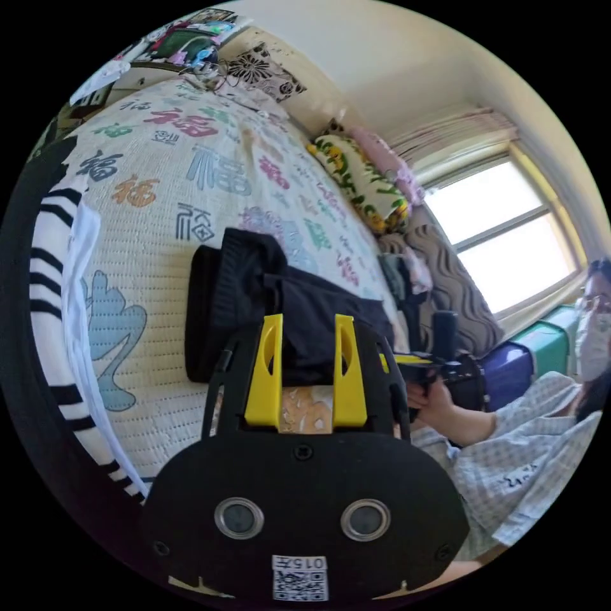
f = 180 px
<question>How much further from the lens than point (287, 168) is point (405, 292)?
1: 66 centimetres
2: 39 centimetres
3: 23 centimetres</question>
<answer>2</answer>
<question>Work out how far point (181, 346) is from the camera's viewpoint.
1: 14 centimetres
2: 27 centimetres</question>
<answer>1</answer>
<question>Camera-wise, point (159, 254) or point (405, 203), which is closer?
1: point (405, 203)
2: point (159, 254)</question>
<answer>2</answer>
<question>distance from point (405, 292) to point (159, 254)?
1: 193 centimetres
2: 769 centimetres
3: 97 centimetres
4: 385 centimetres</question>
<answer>3</answer>
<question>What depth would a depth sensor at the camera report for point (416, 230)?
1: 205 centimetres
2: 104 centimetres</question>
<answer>2</answer>
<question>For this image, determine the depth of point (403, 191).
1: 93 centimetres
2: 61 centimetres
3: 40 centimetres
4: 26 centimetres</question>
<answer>1</answer>
